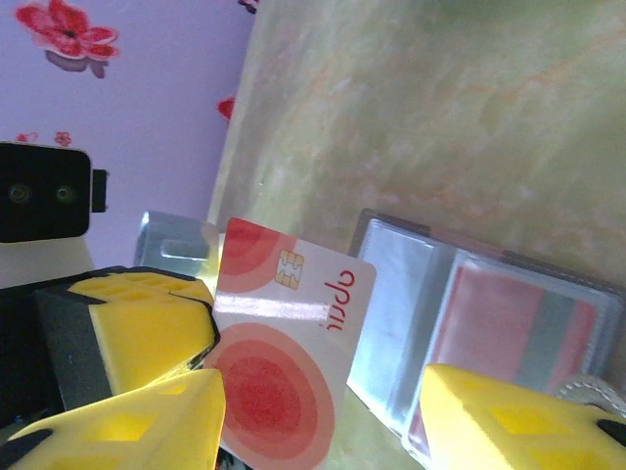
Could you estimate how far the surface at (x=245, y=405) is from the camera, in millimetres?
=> The surface at (x=245, y=405) sits about 133 mm away.
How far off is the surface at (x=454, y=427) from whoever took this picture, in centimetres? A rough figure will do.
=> It's roughly 7 cm from the lens.
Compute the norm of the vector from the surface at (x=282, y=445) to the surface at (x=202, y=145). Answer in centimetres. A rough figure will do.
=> I'd say 57 cm.
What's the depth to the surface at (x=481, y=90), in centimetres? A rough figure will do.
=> That's 19 cm.
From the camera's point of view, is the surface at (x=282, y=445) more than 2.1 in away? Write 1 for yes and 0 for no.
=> 1
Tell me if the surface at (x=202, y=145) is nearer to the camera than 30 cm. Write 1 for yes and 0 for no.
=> 0
